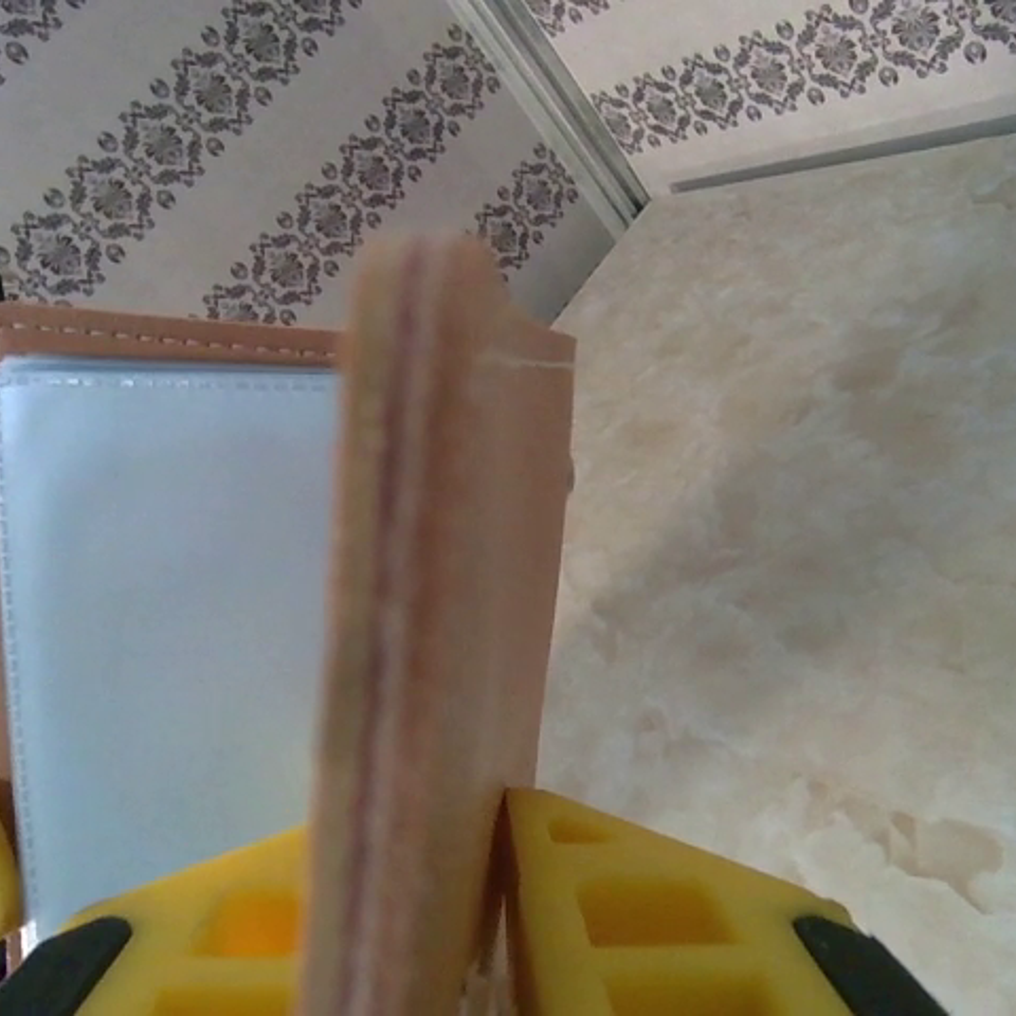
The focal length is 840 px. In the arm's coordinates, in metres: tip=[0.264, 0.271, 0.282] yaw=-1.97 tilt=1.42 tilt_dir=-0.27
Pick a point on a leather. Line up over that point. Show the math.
Leather: pixel (405, 672)
Going straight down, the gripper lands: below the picture
Gap right in the picture ≈ 0.021 m
Gap up in the picture ≈ -0.011 m, after correcting for the viewing angle (in raw pixels, the point is above the landing spot)
Picture right, in the arm's axes = (cos(yaw), sin(yaw)) = (cos(-1.97), sin(-1.97)) = (-0.389, -0.921)
Picture up, in the arm's axes = (-sin(yaw), cos(yaw)) = (0.921, -0.389)
Move = gap right × picture right + gap up × picture up = 0.021 × (-0.389, -0.921) + (-0.011) × (0.921, -0.389) = (-0.018, -0.015) m
Goal = tip + move = (0.264, 0.271) + (-0.018, -0.015) = (0.246, 0.256) m
Length of the move = √((-0.018)² + (-0.015)²) = 0.023 m
Lined up to begin with (within 0.02 m)? 0.023 ≥ 0.02, so no
